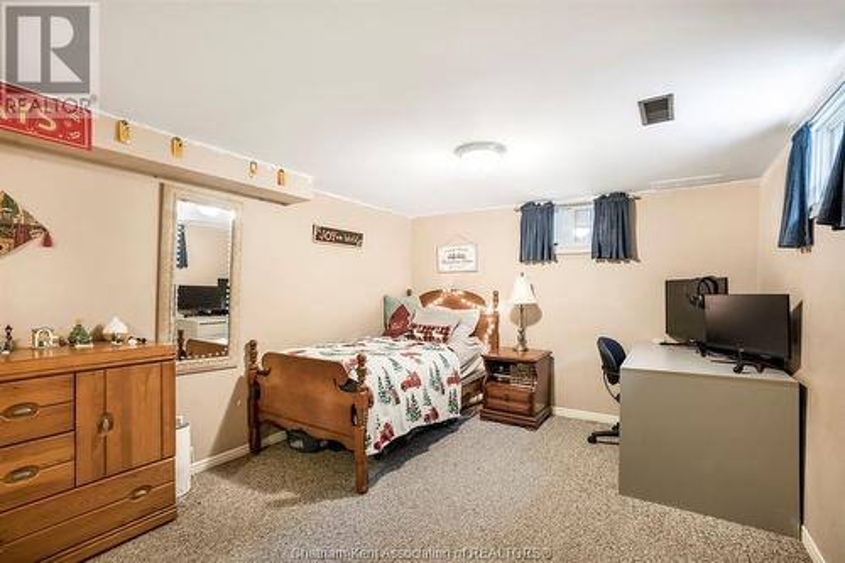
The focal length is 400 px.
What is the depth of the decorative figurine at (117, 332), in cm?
243.2
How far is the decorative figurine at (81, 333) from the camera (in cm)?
225.4
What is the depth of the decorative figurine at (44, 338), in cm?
216.6
